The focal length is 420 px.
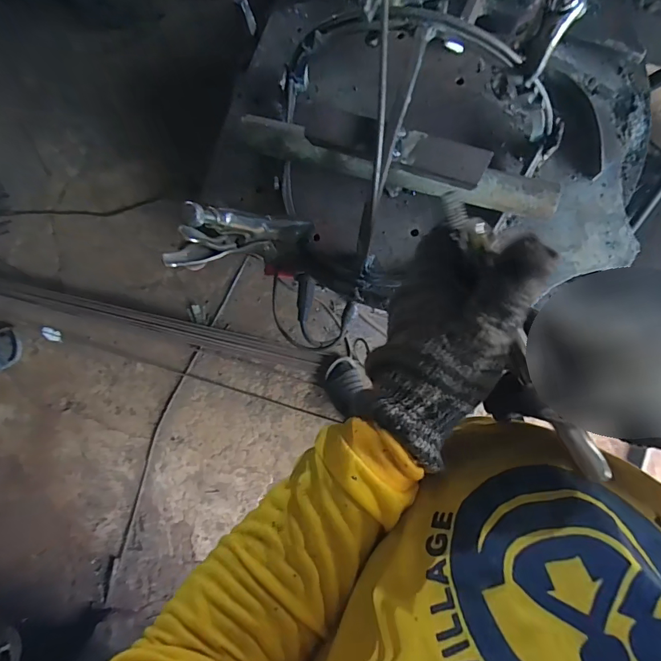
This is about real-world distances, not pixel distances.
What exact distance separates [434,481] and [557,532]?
7.3cm

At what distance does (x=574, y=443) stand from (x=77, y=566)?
1560mm

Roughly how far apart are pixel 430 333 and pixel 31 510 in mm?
1637

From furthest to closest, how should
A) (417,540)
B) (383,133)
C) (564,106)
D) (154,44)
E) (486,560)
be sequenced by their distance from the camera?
(154,44) > (564,106) > (383,133) > (417,540) > (486,560)

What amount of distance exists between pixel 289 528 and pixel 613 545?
16.9 centimetres

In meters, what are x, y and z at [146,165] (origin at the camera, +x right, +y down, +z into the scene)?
(-0.569, -0.511, 1.291)

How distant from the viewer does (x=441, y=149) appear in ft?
1.035

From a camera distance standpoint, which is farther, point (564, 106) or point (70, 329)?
point (70, 329)

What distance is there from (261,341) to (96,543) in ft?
2.603

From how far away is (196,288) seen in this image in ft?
4.322

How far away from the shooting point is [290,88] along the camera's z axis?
40.8cm

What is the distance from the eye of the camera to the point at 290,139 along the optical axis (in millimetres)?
381

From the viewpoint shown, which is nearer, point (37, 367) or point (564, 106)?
point (564, 106)

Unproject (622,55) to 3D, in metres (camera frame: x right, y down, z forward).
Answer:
(0.283, -0.266, 0.403)

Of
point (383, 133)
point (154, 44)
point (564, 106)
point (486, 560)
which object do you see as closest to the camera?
point (486, 560)

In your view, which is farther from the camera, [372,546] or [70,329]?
[70,329]

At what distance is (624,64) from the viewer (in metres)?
0.406

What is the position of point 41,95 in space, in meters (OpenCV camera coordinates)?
(-0.930, -0.756, 1.340)

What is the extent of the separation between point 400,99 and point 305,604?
1.132 ft

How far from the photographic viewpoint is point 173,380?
4.233ft

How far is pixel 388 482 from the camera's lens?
0.243 m

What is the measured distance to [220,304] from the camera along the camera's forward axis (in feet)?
4.180

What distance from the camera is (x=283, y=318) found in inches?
49.20
